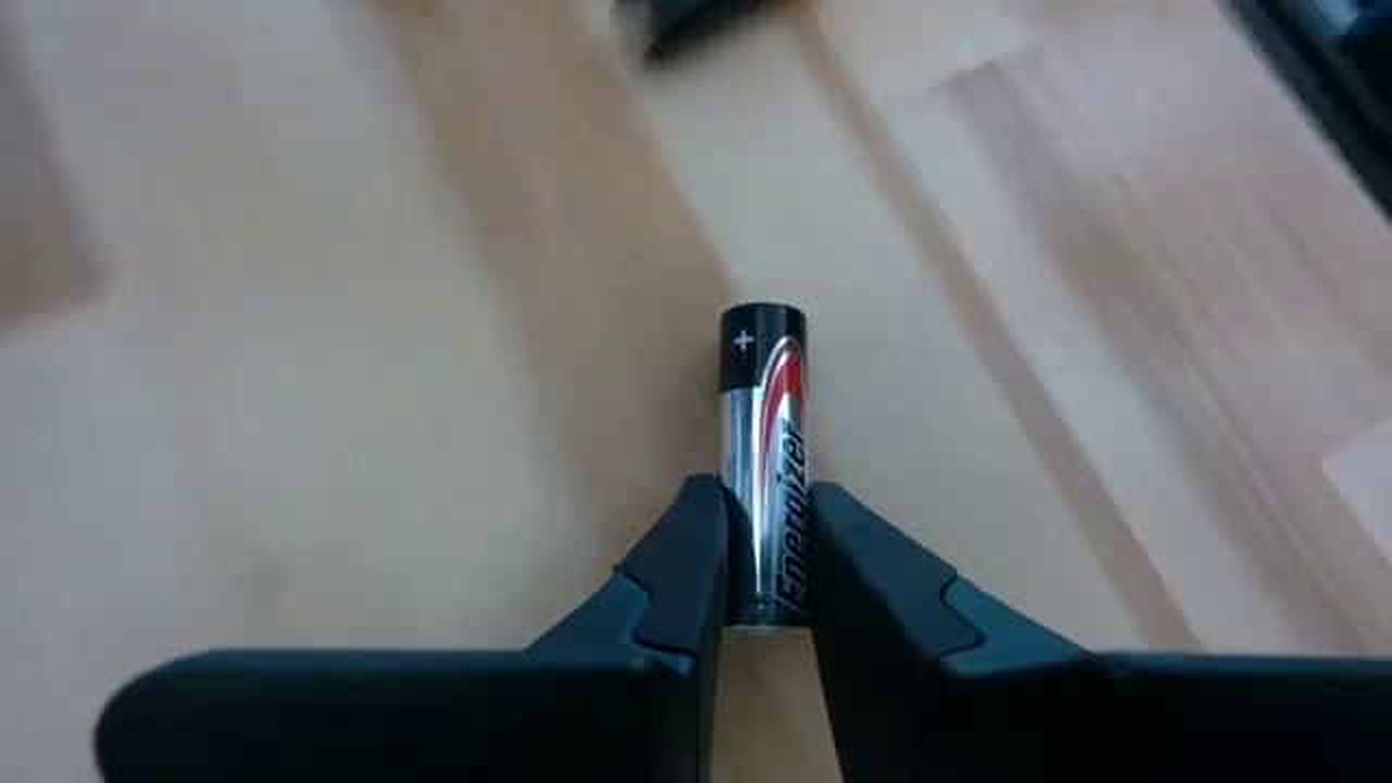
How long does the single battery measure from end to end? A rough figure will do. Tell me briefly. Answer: The object referred to as the single battery is roughly 5 cm long.
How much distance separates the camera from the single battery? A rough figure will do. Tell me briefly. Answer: Along the camera's viewing axis, the single battery is 10 cm out.
